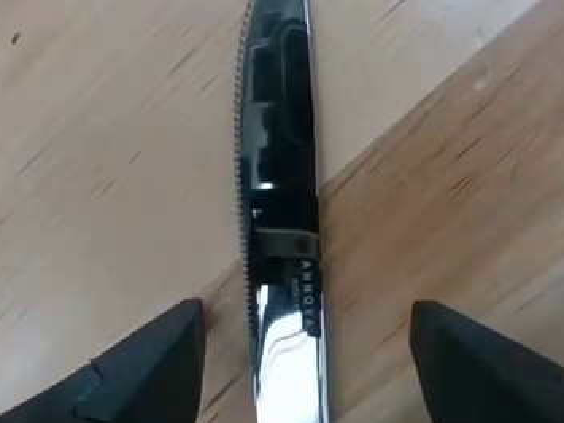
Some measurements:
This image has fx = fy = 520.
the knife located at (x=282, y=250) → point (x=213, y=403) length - 1.7 inches.
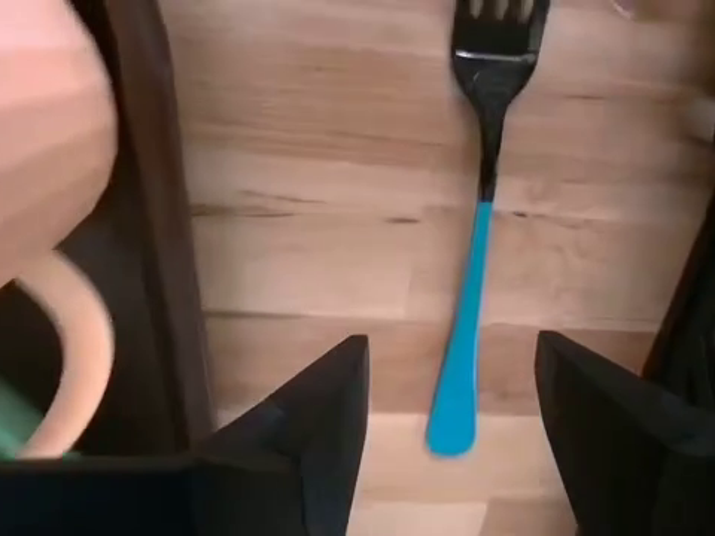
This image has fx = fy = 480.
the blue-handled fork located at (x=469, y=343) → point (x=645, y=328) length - 2.7 inches.
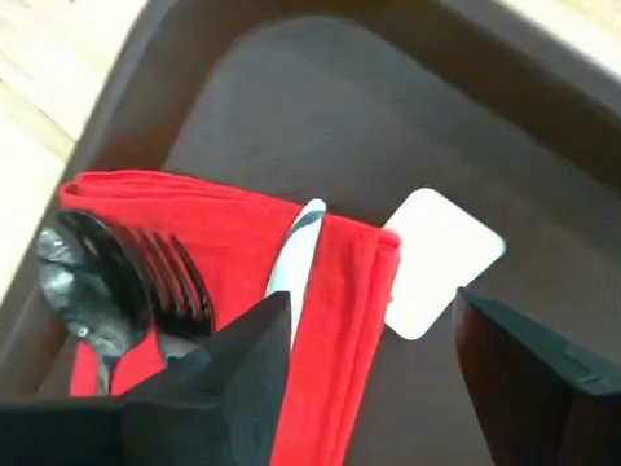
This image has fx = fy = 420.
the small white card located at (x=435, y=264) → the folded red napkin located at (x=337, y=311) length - 1.5 inches.
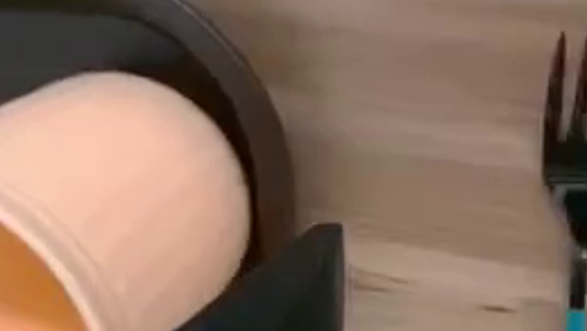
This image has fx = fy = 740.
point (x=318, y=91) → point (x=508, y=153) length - 2.4 inches.
